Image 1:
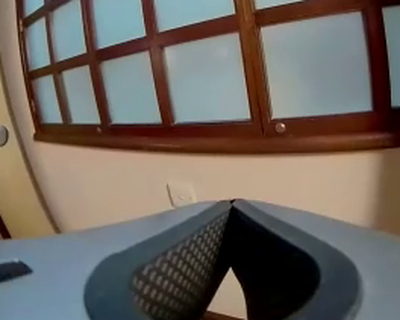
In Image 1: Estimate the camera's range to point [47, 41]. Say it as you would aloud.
Eight hundred four millimetres
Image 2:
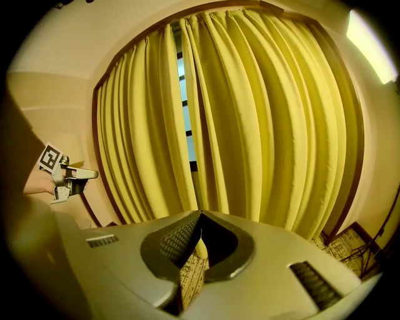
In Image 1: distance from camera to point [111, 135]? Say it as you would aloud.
Eight hundred four millimetres
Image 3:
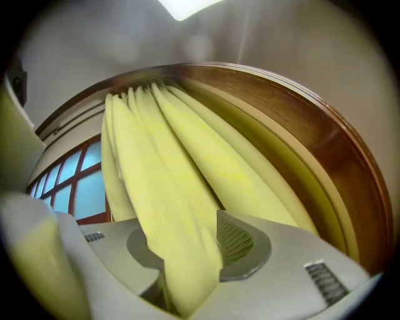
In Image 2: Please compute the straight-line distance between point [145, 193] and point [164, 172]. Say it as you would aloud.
Three hundred twenty-six millimetres
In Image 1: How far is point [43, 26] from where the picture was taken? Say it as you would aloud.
Seven hundred ninety-three millimetres
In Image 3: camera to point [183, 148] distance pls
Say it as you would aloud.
One hundred ninety-nine millimetres
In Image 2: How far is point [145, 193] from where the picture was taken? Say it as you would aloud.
Seven hundred ninety-seven millimetres
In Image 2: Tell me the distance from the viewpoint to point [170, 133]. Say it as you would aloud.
Five hundred fifty-four millimetres
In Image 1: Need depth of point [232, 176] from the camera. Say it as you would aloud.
Six hundred thirty-four millimetres
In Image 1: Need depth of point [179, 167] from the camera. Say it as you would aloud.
Seven hundred six millimetres
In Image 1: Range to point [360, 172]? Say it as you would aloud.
Four hundred seventy-five millimetres
